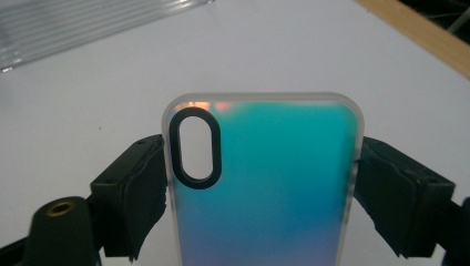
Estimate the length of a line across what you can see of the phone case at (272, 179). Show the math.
True span ≈ 6.9 cm
Opposite edges: (169, 179), (353, 179)
Apparent span = 353 - 169 = 184 px
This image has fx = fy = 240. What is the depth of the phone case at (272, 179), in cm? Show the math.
Depth = focal length · true span / apparent span = 240 · 6.9 / 184 = 9.0 cm
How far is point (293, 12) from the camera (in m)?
0.309
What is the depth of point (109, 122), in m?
0.214
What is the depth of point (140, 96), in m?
0.230
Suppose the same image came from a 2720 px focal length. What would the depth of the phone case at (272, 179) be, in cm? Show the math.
Depth = focal length · true span / apparent span = 2720 · 6.9 / 184 = 102.0 cm
